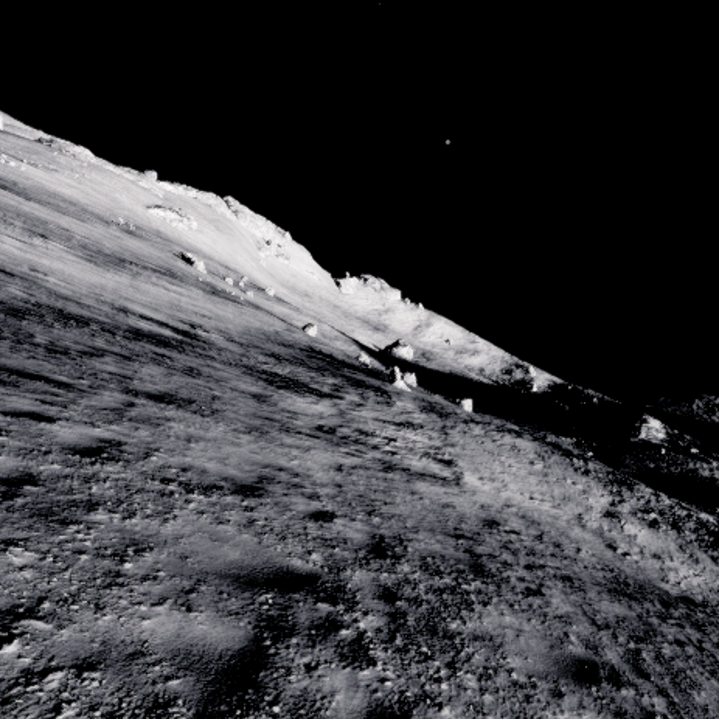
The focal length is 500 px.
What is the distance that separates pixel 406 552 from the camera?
7967 mm

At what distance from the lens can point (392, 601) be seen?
604 centimetres

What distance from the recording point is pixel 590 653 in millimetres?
6945

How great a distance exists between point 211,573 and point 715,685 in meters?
8.23

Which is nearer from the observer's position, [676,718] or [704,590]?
[676,718]

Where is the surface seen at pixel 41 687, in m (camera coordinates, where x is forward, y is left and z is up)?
(3.12, 1.77, -1.85)

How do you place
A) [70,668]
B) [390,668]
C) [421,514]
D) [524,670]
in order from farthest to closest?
[421,514] > [524,670] > [390,668] > [70,668]

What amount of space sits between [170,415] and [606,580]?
426 inches

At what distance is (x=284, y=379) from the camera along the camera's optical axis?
827 inches

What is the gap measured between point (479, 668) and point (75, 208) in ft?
217

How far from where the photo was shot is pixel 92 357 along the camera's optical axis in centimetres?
1153

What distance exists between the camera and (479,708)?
4.58 m

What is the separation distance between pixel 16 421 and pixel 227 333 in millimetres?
20342

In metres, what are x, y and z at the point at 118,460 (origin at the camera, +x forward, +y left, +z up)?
(6.79, 3.02, -1.28)

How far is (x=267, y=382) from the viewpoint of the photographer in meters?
18.6

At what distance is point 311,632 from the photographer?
473cm

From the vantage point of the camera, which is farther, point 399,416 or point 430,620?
point 399,416

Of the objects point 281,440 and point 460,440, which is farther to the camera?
point 460,440

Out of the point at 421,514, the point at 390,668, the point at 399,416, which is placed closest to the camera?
the point at 390,668

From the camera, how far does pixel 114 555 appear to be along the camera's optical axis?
15.4ft

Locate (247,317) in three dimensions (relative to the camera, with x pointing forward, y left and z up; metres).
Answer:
(37.91, 8.07, 3.15)

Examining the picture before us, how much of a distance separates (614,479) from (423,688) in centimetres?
2670

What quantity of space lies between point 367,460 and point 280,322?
3360 centimetres
